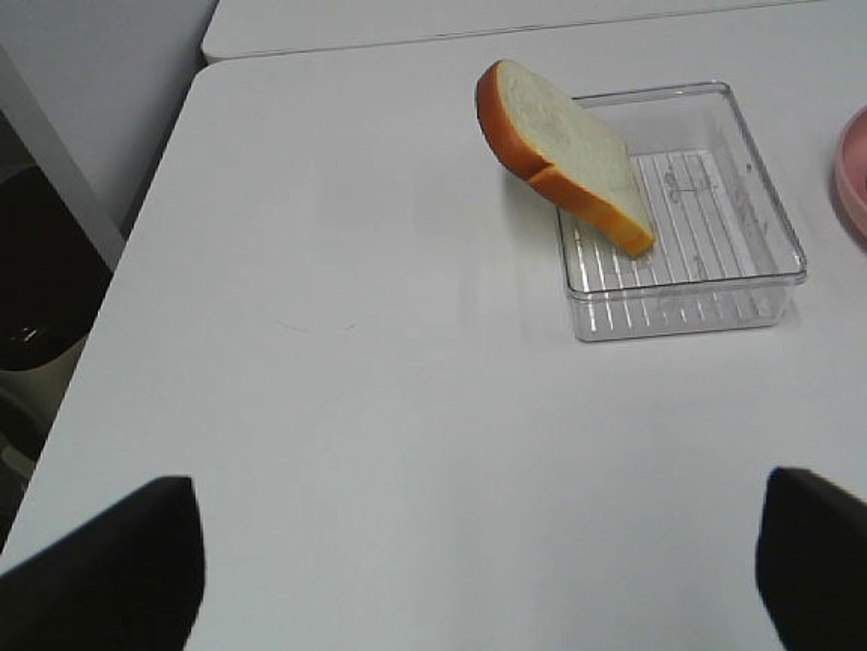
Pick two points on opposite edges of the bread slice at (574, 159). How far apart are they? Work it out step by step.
True size ≈ 13.9 cm
Edge pixels: (477, 87), (650, 216)
Apparent size = √((650 - 477)² + (216 - 87)²) = 216 px
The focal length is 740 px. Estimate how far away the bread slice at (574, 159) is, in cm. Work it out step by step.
Distance = focal length × true size / apparent size = 740 × 13.9 / 216 = 47.6 cm
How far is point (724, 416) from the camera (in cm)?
40.6
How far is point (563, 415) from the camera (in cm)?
41.6
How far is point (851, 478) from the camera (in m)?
0.377
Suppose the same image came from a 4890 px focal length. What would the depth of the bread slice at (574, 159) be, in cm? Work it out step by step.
Distance = focal length × true size / apparent size = 4890 × 13.9 / 216 = 314.7 cm
